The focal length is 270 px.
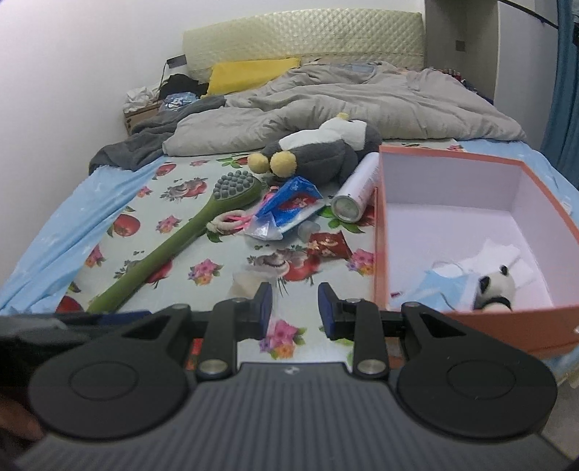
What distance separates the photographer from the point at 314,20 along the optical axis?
146.1cm

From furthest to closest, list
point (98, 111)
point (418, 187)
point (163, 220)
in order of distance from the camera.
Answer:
point (98, 111) → point (163, 220) → point (418, 187)

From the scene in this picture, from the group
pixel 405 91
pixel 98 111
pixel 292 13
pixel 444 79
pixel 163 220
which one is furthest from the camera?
pixel 292 13

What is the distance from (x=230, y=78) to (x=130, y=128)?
0.83 m

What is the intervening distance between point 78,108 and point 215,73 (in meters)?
0.98

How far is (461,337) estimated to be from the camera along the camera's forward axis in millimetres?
61

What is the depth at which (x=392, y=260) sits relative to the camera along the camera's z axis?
389 mm

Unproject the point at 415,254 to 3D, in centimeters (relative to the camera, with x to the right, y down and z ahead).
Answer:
(19.7, 3.1, 39.2)

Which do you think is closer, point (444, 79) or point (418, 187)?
point (418, 187)

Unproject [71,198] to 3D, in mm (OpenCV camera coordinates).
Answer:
(-772, -121, 718)

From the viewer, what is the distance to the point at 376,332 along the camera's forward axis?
0.07 metres

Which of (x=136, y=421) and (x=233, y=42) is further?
(x=233, y=42)

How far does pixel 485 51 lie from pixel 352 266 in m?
2.06

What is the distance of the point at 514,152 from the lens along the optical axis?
62.7 cm

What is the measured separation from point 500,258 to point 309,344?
0.34 meters

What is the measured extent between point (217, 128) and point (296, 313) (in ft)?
2.27

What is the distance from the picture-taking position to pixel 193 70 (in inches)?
67.06

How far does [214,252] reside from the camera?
0.45 meters

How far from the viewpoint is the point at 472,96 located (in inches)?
34.16

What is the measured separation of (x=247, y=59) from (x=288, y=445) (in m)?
2.11

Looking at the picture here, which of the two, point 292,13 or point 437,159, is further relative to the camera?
point 292,13

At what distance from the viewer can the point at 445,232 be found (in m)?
0.42

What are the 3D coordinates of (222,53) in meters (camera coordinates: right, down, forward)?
(-0.500, -1.337, 1.623)
